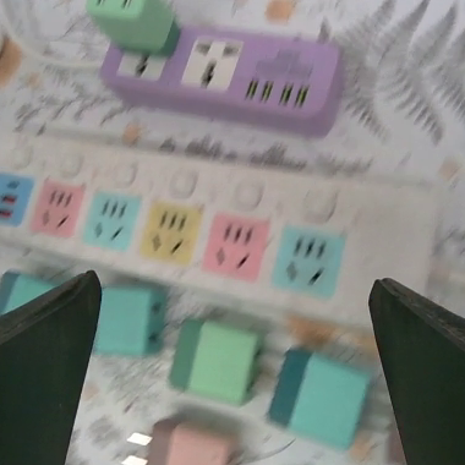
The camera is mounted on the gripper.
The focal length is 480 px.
A grasp on the purple socket strip at (257, 80) requires a jaw opening of about 5 cm.
Straight-line distance, the purple socket strip at (257, 80) to the plug at (124, 6): 9 cm.
